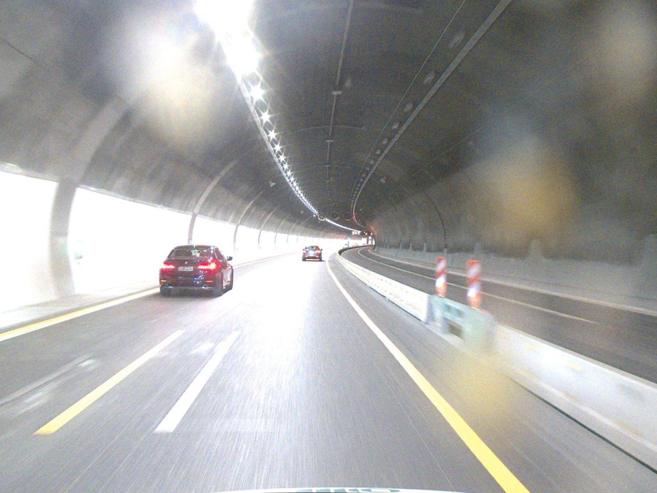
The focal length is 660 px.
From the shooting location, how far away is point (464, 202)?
131ft

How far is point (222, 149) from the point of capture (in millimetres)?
33164

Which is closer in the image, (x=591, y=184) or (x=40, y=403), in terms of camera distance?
(x=40, y=403)

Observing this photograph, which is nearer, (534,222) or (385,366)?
(385,366)

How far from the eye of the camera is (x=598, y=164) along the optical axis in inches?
846

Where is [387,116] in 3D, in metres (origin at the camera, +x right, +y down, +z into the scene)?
(3.03, -6.38, 34.08)

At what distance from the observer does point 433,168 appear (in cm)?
4062

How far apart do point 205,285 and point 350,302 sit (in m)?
3.93

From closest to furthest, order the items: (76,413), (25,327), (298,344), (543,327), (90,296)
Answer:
(76,413), (298,344), (25,327), (543,327), (90,296)

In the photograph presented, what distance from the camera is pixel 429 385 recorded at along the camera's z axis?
7.41 metres

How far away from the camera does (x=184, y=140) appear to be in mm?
26645

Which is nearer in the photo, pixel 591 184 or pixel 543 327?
pixel 543 327

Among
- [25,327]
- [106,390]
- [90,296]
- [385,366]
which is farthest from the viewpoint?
[90,296]

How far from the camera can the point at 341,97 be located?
103ft

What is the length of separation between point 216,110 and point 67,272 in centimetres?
989

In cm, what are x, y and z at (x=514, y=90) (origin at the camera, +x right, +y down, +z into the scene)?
(624, -498, 2238)

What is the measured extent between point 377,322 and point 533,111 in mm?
12239

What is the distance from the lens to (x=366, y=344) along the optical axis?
10.4 metres

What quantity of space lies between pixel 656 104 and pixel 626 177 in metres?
3.81

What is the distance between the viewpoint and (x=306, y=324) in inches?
509

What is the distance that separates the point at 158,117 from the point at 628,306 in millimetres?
15167

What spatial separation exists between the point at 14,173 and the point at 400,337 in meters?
9.68

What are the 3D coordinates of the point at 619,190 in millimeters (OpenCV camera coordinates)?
(9050, -1669, 20850)
